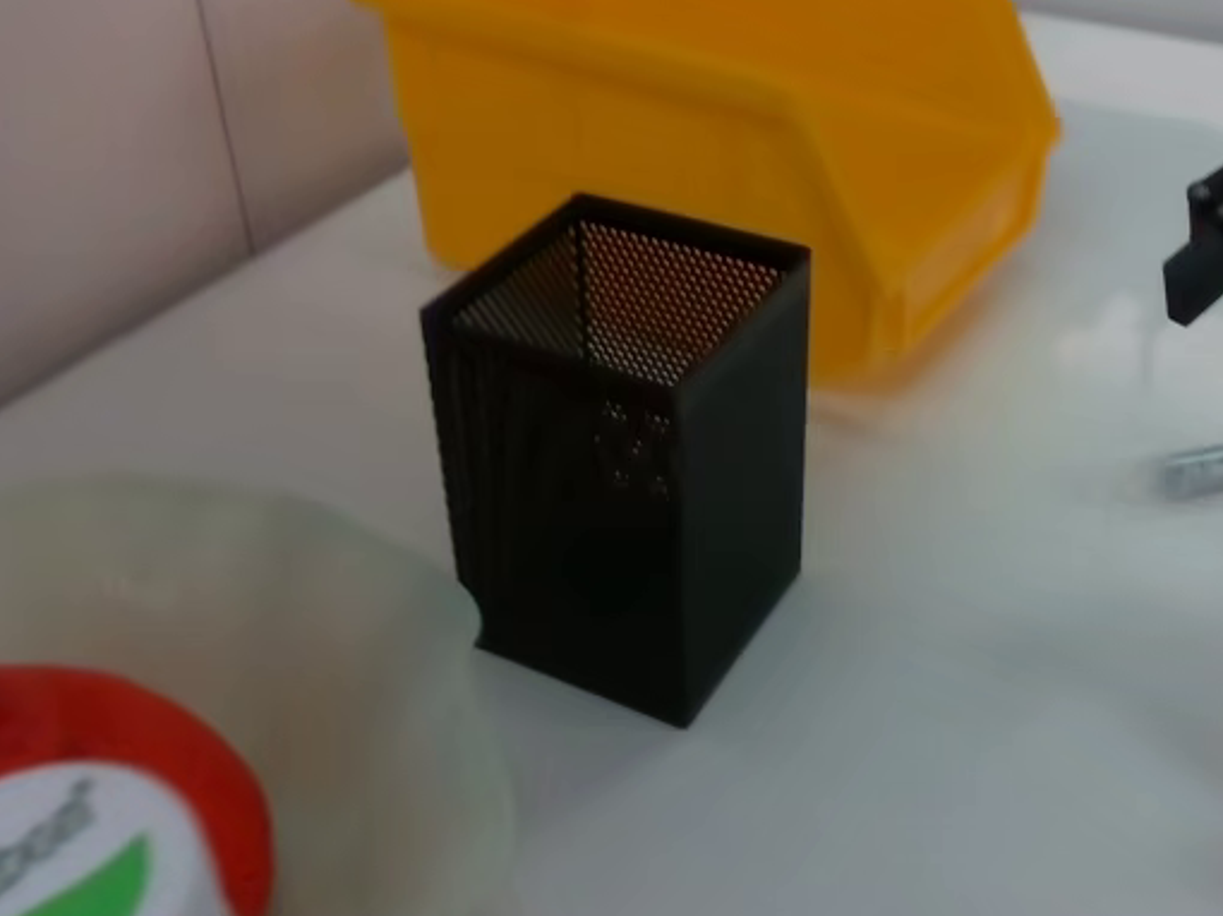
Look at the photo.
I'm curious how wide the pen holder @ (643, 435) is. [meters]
About 0.097 meters
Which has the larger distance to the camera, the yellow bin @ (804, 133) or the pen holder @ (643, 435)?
The yellow bin
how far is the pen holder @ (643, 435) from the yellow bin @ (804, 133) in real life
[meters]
About 0.141 meters
